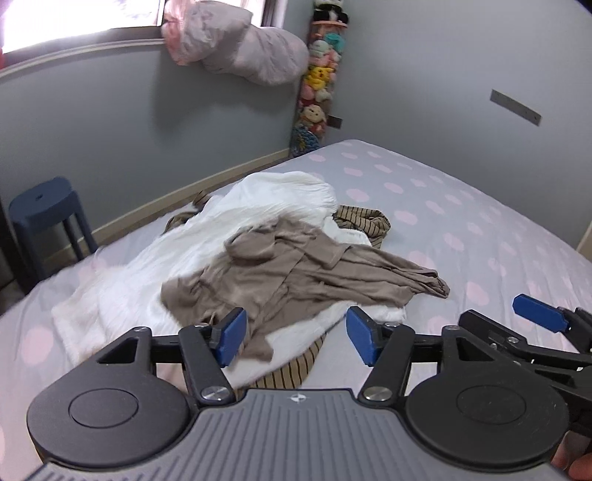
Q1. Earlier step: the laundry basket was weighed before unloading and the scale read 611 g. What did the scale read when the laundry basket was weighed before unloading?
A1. The scale read 611 g.

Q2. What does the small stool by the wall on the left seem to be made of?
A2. The stool seems to be made of plastic.

Q3. How far is the brown garment near 296,270 from me, looking through this camera? Tell me briefly.
A3. About 14.8 in.

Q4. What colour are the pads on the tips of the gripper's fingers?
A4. Blue

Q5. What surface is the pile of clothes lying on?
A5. The clothes are lying on a bed with a polka-dot cover.

Q6. Give me the range from the camera to the bed near 481,229. Tell me briefly.
A6. About 29.1 in from the camera.

